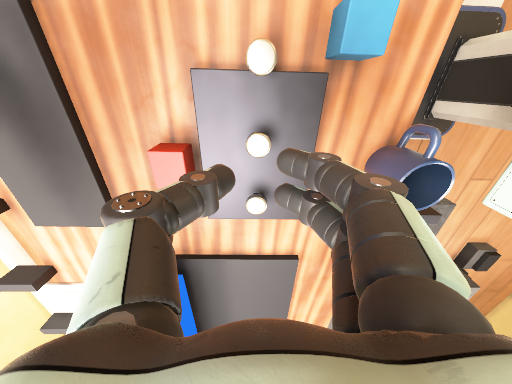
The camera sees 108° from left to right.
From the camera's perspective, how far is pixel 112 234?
7.3 centimetres

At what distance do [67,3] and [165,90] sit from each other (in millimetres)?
128

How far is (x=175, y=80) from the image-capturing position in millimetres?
257

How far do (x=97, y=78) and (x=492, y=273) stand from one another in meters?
3.179

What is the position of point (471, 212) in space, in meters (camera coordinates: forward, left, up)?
(1.484, -1.706, -0.162)

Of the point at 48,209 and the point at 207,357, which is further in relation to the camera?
the point at 48,209

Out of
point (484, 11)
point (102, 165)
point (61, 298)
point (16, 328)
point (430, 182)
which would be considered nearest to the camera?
point (430, 182)

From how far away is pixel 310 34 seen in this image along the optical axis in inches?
9.26

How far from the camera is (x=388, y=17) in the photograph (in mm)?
190

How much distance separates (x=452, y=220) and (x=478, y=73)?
4.383 feet

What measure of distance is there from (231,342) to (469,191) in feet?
6.846

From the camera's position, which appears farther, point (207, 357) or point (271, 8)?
point (271, 8)

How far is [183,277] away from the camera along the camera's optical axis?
43.7 centimetres

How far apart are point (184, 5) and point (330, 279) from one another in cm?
57.7

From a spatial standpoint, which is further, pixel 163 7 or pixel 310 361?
pixel 163 7

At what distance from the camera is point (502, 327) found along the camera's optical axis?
2.106 metres

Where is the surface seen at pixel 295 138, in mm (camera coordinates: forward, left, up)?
(284, -60, 81)

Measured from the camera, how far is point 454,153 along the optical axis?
124.0cm

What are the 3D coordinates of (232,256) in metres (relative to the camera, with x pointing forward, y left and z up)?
(0.418, 0.052, -0.144)

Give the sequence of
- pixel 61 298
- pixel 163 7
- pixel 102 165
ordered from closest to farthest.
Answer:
pixel 163 7 < pixel 102 165 < pixel 61 298

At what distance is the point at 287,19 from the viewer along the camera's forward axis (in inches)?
8.96

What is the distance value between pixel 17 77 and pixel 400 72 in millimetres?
500

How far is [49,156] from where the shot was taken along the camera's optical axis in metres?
0.287
